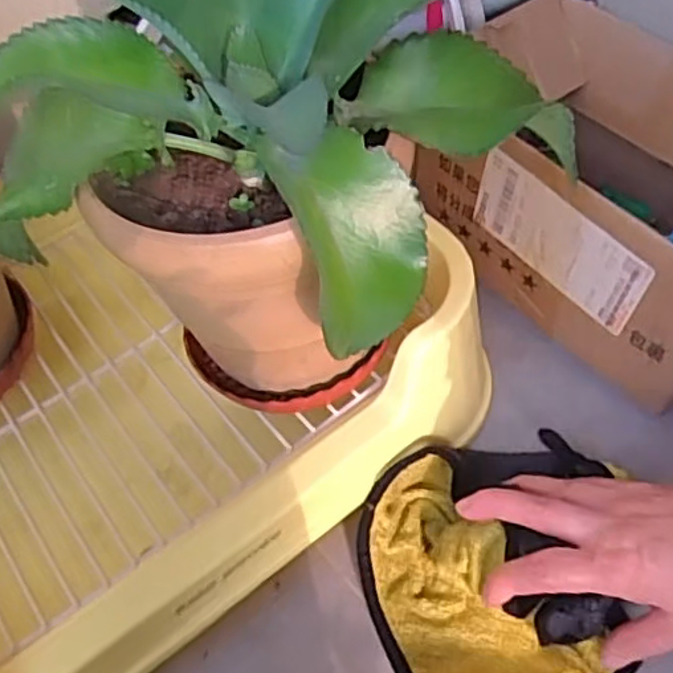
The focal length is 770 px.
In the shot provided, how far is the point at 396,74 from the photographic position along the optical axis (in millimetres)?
360

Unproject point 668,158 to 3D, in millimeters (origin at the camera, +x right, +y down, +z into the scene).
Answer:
(232, -125, 524)

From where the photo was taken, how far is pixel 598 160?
0.57 meters

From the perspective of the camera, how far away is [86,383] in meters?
0.51

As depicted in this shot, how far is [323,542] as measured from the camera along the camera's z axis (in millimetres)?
479

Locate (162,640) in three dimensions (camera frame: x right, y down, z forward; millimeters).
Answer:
(-93, 163, 425)

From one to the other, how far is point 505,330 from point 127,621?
0.32m

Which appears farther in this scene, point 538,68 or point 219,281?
point 538,68

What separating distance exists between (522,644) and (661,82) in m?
0.37

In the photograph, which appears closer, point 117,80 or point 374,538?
point 117,80

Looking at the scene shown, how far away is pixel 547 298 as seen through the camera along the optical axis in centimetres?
52.1

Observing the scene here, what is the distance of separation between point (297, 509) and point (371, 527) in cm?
5.2

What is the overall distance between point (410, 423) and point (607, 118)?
0.878ft

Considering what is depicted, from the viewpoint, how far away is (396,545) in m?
0.47

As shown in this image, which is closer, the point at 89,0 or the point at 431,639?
the point at 431,639

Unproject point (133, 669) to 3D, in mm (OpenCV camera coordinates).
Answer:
(-107, 176, 420)

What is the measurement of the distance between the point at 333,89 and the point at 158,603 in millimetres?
279

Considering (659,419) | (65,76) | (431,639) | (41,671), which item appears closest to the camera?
(65,76)

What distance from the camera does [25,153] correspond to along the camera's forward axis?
1.303 ft

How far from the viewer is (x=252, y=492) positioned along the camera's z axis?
0.45 metres

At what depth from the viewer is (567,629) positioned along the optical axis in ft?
1.38

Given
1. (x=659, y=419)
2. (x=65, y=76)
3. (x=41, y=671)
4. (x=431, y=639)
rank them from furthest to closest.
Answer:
(x=659, y=419), (x=431, y=639), (x=41, y=671), (x=65, y=76)
